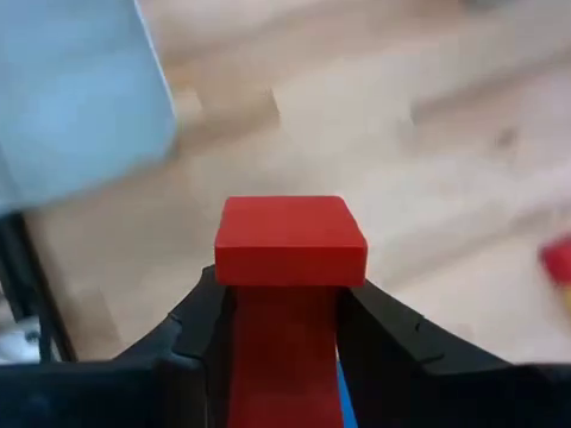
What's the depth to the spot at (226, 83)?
about 28.4 cm
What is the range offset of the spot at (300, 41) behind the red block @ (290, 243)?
about 21.0 cm
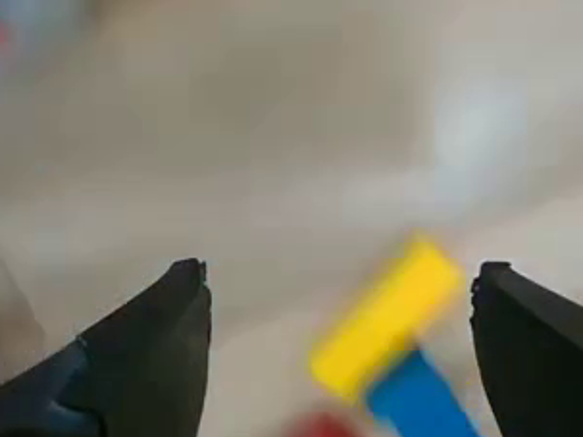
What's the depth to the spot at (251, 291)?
about 27.9 cm
